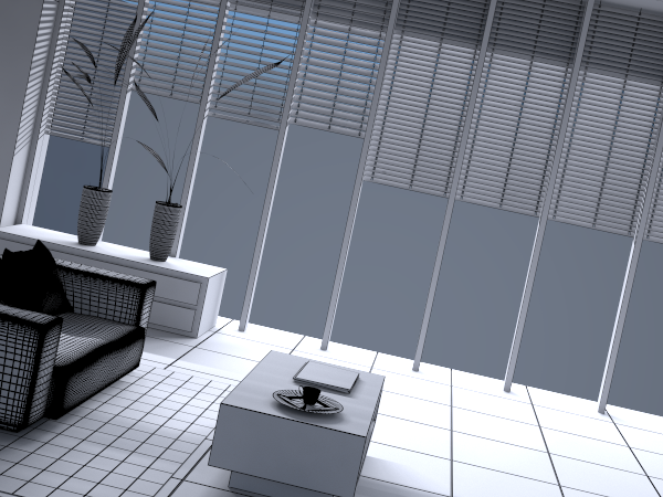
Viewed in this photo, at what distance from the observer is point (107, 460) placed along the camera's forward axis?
4443mm

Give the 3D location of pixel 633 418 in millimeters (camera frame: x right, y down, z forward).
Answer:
(2297, 1283, 7427)

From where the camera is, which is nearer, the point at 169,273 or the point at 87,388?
the point at 87,388

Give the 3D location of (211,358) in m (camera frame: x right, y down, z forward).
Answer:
(-0.80, 0.73, 6.63)

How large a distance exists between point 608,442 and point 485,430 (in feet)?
3.09

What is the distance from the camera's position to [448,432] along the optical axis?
600 centimetres

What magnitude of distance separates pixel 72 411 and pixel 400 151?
3492 mm

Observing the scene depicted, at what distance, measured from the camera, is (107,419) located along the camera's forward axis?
4.99m

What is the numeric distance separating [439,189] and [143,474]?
12.5 feet

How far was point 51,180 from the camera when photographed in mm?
18380

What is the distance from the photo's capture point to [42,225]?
18.5m

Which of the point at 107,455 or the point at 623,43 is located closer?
the point at 107,455

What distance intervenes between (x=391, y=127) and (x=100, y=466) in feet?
12.9

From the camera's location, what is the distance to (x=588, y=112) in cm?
731

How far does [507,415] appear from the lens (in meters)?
6.71

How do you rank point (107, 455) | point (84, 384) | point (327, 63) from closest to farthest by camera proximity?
point (107, 455) < point (84, 384) < point (327, 63)

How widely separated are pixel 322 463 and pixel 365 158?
3.57 m

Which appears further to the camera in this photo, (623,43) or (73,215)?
(73,215)

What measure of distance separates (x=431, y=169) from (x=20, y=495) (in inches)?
173

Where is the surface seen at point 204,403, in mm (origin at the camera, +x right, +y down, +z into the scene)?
(-709, 867, 5577)

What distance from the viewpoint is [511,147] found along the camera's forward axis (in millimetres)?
7392

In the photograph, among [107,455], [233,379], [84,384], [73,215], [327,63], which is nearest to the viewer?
[107,455]

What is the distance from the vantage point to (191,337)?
280 inches
